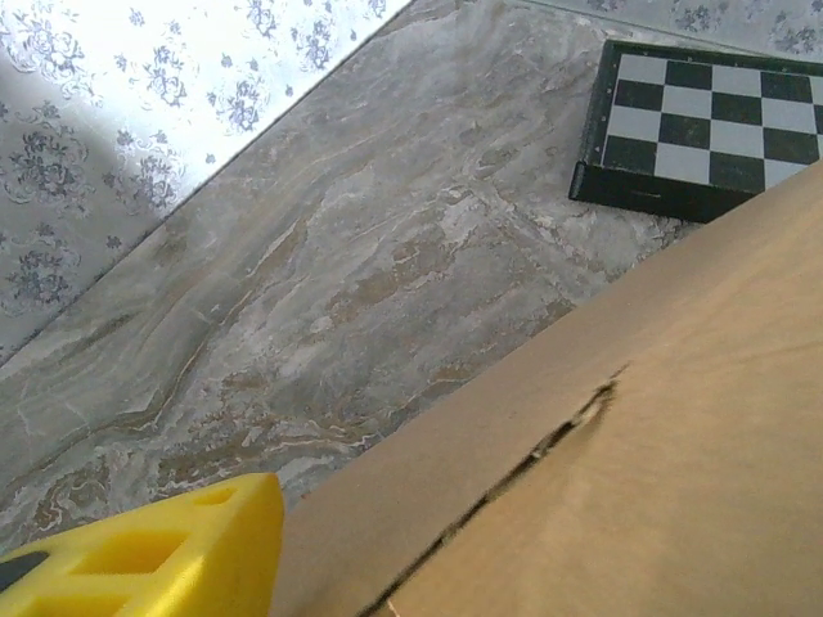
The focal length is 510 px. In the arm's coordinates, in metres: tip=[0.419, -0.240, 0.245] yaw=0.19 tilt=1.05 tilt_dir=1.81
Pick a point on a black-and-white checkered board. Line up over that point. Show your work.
Black-and-white checkered board: pixel (729, 127)
Going straight down, the gripper lands at: (458, 603)
Error right in the picture ≈ 0.239 m
Error up in the picture ≈ 0.335 m
Picture right, in the arm's axes = (cos(yaw), sin(yaw)) = (cos(0.19), sin(0.19)) = (0.982, 0.189)
Picture up, in the arm's axes = (-sin(yaw), cos(yaw)) = (-0.189, 0.982)
Move = error right * picture right + error up * picture up = 0.239 * (0.982, 0.189) + 0.335 * (-0.189, 0.982) = (0.171, 0.374) m
New position = tip + move = (0.419, -0.240) + (0.171, 0.374) = (0.590, 0.134) m
Distance to move = sqrt(0.171^2 + 0.374^2) = 0.411 m
Lined up already (within 0.02 m)? 0.411 >= 0.02, so no
